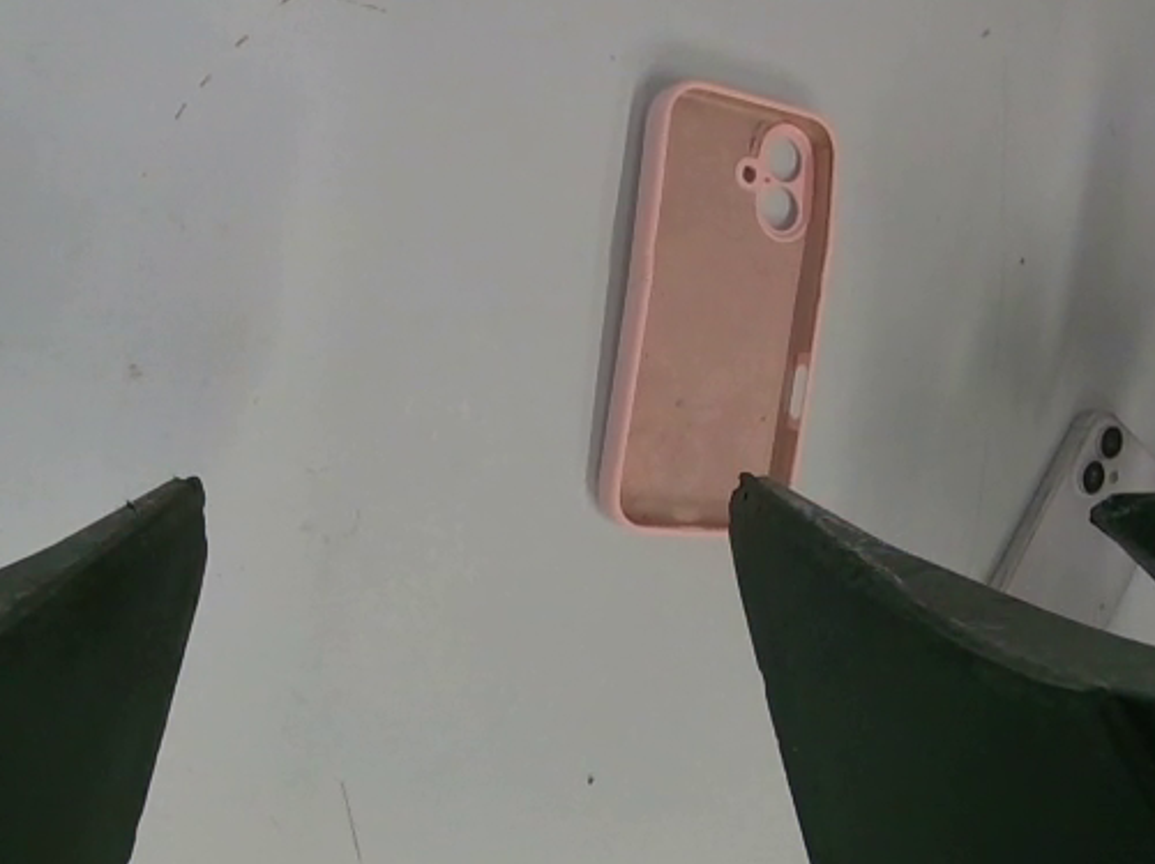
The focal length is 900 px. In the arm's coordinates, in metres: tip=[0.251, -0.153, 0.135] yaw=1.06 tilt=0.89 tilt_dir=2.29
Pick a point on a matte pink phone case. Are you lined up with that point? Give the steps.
Matte pink phone case: pixel (718, 321)
Going straight down, the gripper lands at: (311, 422)
Offset right in the picture: about 0.143 m
Offset up in the picture: about 0.030 m
Picture right, in the arm's axes = (cos(yaw), sin(yaw)) = (cos(1.06), sin(1.06)) = (0.489, 0.872)
Picture up, in the arm's axes = (-sin(yaw), cos(yaw)) = (-0.872, 0.489)
Move = offset right * picture right + offset up * picture up = 0.143 * (0.489, 0.872) + 0.030 * (-0.872, 0.489) = (0.044, 0.139) m
New position = tip + move = (0.251, -0.153) + (0.044, 0.139) = (0.295, -0.014) m
Length of the move = sqrt(0.044^2 + 0.139^2) = 0.146 m
Lined up (within 0.02 m)? 0.146 >= 0.02, so no
